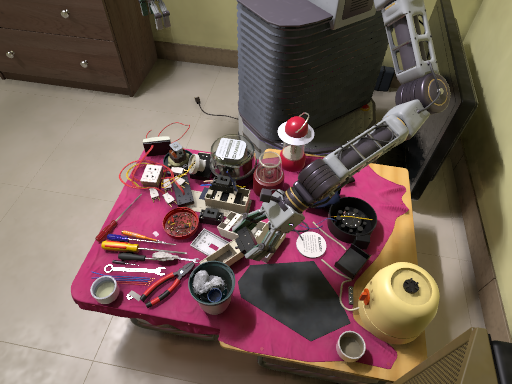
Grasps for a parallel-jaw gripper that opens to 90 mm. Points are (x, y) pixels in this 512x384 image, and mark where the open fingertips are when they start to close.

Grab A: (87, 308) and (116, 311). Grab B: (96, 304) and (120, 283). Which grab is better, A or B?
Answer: B

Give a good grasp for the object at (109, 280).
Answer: [[92, 303], [122, 282]]

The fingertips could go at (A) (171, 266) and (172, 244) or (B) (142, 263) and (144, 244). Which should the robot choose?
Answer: B

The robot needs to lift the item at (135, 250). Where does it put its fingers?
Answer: [[142, 264], [145, 244]]

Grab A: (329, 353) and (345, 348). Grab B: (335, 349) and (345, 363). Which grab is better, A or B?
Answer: A

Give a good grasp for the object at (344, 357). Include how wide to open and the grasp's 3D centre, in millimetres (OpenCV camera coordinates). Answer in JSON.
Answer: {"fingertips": [[337, 366], [348, 350]], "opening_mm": 46, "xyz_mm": [207, 397, 873]}

